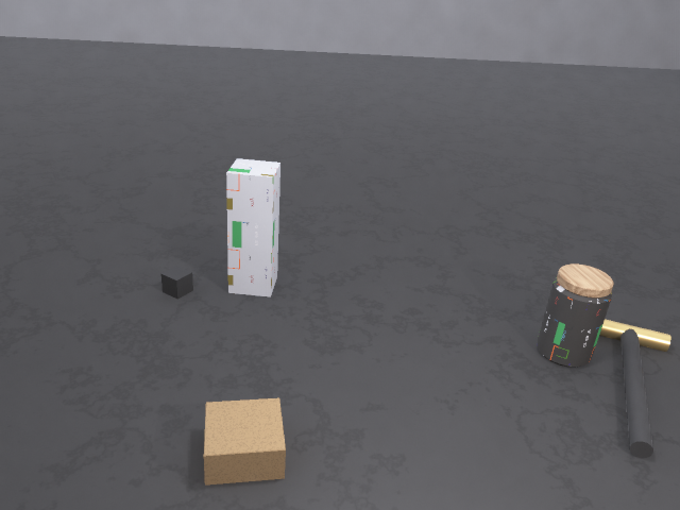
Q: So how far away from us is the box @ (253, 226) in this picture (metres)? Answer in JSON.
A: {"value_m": 0.901}
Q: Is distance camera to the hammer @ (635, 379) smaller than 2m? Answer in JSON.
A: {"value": true}
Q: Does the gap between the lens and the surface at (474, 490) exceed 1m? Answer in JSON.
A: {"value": false}
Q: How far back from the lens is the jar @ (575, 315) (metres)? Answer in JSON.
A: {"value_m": 0.804}
